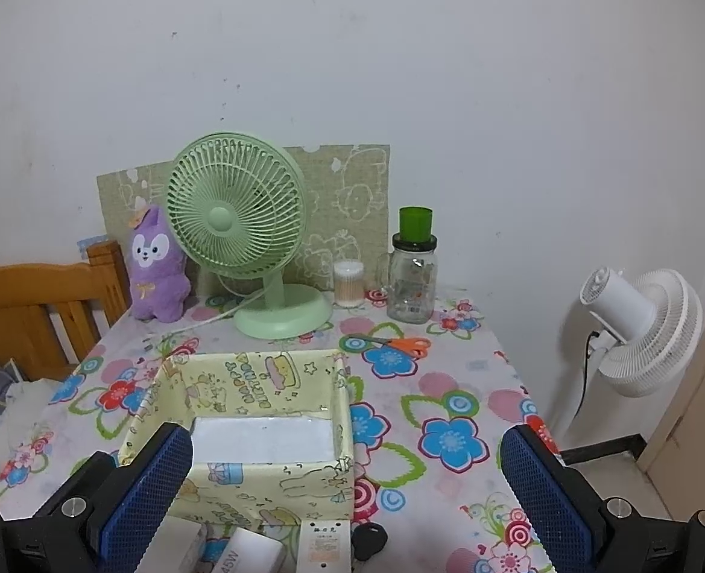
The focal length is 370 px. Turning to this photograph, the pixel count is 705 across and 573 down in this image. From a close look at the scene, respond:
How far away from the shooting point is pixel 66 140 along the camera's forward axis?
0.579 meters

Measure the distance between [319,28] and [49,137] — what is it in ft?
2.015

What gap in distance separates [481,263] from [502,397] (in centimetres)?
35.7

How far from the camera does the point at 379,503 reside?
31.2cm

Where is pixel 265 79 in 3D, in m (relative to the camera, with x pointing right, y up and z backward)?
(-0.152, 0.372, -0.578)

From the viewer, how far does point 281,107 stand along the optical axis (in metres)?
0.603

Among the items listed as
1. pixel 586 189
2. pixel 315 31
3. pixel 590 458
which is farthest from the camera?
pixel 590 458

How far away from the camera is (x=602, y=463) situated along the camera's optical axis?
3.490 feet

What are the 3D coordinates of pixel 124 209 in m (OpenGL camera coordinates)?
(-0.471, 0.171, -0.659)

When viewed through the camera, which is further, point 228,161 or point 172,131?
point 172,131

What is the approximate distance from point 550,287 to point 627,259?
24.3cm

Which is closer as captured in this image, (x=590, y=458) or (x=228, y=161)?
(x=228, y=161)

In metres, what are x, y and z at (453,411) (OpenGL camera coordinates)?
(0.125, -0.151, -0.426)

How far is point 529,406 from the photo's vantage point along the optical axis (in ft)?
1.396

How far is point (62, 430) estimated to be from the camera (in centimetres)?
36.9

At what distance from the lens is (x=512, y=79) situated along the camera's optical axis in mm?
581

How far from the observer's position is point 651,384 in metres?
0.529

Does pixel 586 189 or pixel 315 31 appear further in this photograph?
pixel 586 189

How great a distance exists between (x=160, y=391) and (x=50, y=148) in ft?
2.224

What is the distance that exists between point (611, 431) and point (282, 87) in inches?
56.96

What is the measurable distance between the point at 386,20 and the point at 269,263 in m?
0.478

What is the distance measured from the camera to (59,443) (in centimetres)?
34.8

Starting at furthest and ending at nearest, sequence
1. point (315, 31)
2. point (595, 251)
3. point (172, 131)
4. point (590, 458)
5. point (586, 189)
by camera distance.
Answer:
point (590, 458), point (595, 251), point (586, 189), point (172, 131), point (315, 31)
